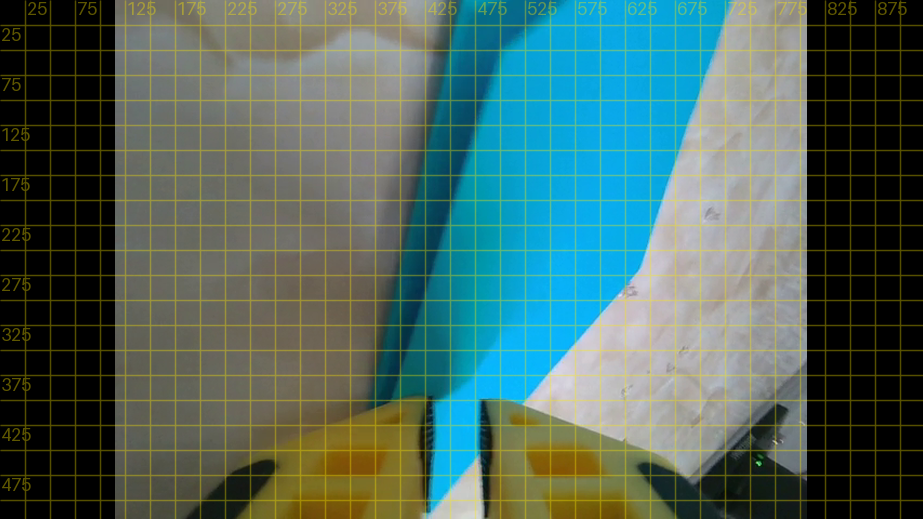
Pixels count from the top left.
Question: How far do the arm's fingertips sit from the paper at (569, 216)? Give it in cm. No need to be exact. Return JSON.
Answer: {"value_cm": 6}

